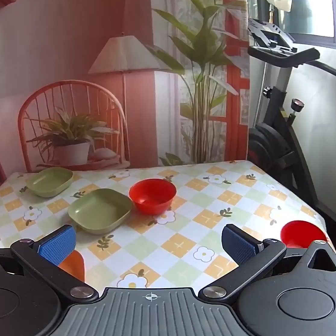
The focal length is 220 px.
1. What distance separates the checked tablecloth located at 189,234 from the camera? Report lengths in m.
0.539 m.
2. What distance separates pixel 251,45 from the camera? Report lengths in m.
0.854 m.
3. What distance separates the red round bowl located at 152,195 from the camera? Report lengths in m.
0.659 m.
4. What distance separates pixel 271,141 from the camera? Report lengths in m.
0.995 m.
5. What distance separates pixel 3,44 from the camera? Report lengths in m.
0.570 m.
6. What distance separates pixel 262,155 from the camera? Report lengths in m.
1.070 m.
7. Pixel 120,170 is how far from the camera? Report lengths in m.
0.808 m.
8. Give the depth of pixel 270,187 relative to the camera. Report lengths in m.
0.714 m.
